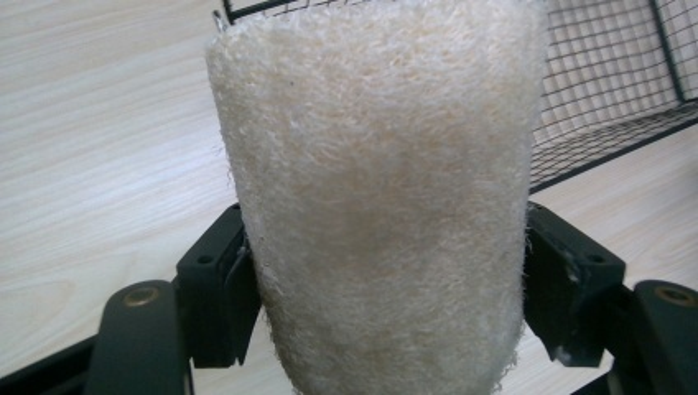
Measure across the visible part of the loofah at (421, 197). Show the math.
Real size ≈ 5.2 cm
Edges: (239, 197), (527, 197)
Size in the image = 527 - 239 = 288 px
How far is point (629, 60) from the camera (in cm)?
31.4
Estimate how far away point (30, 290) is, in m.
0.233
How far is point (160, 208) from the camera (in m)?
0.246
